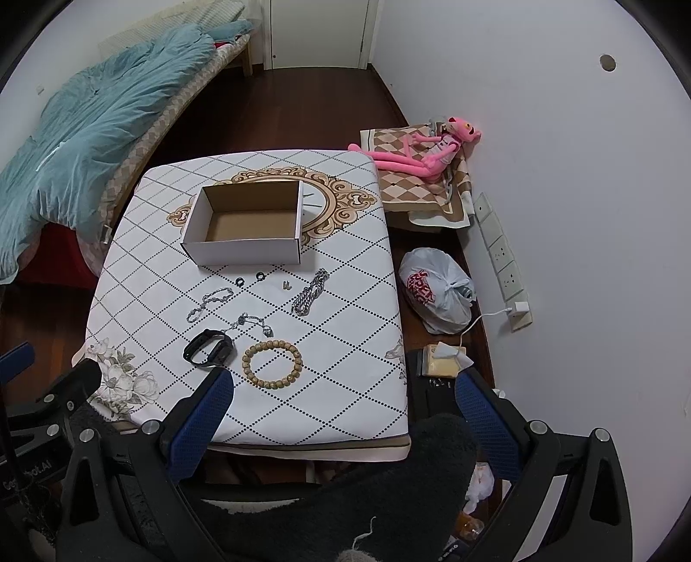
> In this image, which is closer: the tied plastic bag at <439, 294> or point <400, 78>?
the tied plastic bag at <439, 294>
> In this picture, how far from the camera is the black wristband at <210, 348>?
34.9 cm
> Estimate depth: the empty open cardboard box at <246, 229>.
43.3 cm
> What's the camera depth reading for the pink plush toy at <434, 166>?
72.3 cm
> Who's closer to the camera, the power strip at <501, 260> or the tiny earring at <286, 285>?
the tiny earring
